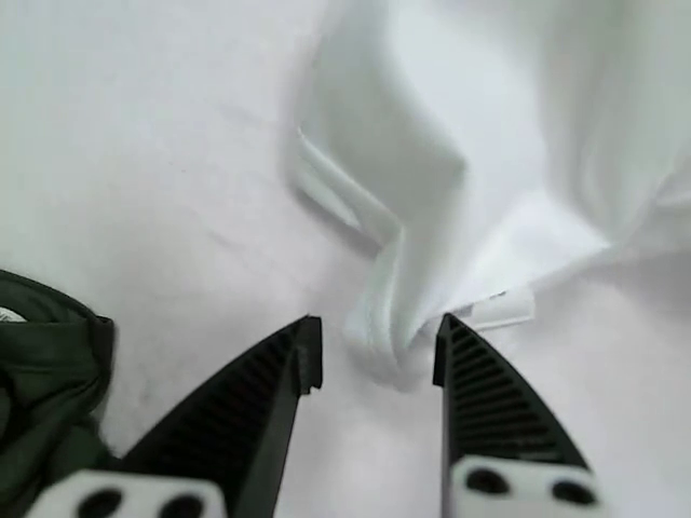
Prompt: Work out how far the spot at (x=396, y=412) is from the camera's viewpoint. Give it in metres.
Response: About 0.172 metres from the camera.

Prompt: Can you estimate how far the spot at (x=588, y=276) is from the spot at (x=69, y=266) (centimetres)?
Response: Roughly 19.2 centimetres.

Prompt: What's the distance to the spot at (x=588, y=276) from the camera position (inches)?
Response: Approximately 6.1 inches.

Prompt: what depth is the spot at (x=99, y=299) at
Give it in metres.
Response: That's 0.197 metres.

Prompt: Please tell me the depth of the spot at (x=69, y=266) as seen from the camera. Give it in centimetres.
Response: Estimated at 19.9 centimetres.

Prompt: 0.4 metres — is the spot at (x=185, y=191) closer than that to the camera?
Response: yes

